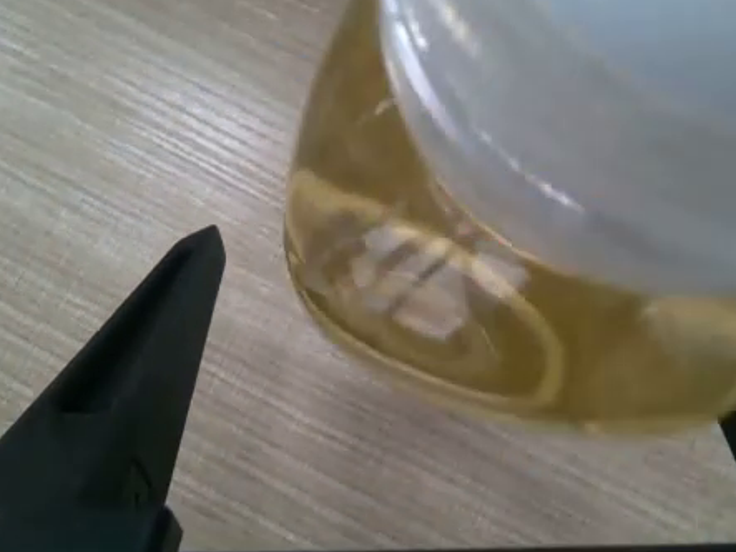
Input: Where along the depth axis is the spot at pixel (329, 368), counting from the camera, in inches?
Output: About 7.9 inches.
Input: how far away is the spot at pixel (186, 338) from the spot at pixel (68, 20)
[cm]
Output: About 20.1 centimetres.
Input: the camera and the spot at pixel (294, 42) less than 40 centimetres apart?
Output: Yes.
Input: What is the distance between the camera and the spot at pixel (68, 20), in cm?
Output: About 23.3 centimetres.
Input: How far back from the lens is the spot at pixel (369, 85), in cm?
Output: About 21.1 centimetres.
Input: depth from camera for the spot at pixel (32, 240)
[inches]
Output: About 8.3 inches.
